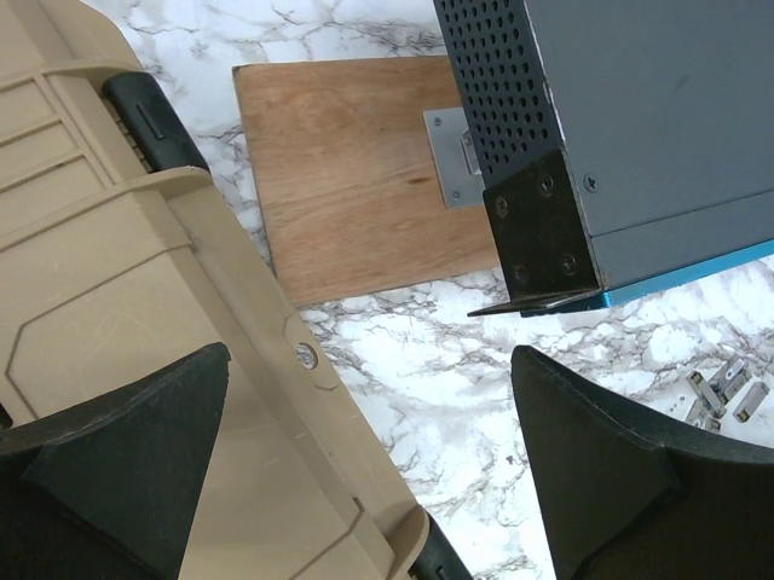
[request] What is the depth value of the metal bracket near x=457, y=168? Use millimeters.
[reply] 464 millimeters.
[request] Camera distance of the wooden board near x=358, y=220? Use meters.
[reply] 0.433 meters.
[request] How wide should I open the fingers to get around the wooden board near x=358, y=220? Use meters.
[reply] 0.168 meters.
